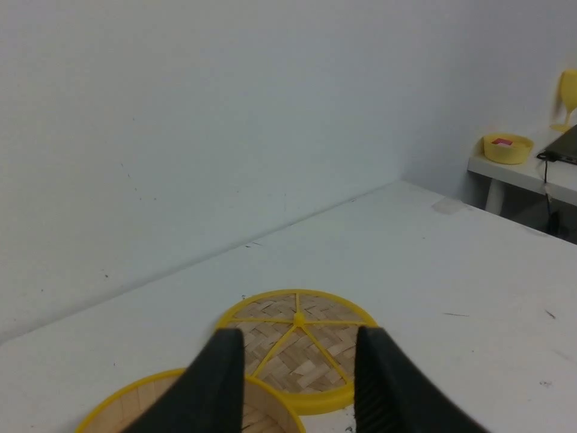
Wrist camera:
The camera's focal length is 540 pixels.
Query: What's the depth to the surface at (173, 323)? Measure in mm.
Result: Depth: 745 millimetres.
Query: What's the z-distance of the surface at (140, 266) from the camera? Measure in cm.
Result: Approximately 82 centimetres.
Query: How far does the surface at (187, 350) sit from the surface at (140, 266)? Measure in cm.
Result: My estimate is 18 centimetres.
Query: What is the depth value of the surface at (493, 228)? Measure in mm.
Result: I'd say 1002 millimetres.
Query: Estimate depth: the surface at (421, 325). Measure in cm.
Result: Looks like 75 centimetres.
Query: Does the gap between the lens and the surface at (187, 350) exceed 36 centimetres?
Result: yes
